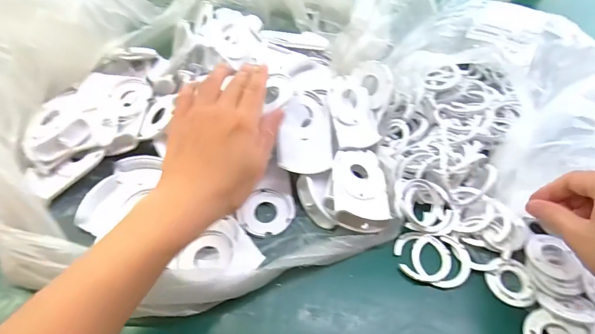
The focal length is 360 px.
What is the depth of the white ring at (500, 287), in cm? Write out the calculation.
Opposite edges: (502, 262), (526, 307)
True span ≈ 4.7 cm
Span in pixels = √((526 − 502)² + (307 − 262)²) = 51 px
Depth = focal length × true span / span in pixels = 360 × 4.7 / 51 = 33.2 cm
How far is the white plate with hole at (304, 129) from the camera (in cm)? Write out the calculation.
Opposite edges: (304, 94), (304, 174)
True span ≈ 8.1 cm
Span in pixels = 174 − 94 = 80 px
Depth = focal length × true span / span in pixels = 360 × 8.1 / 80 = 36.5 cm
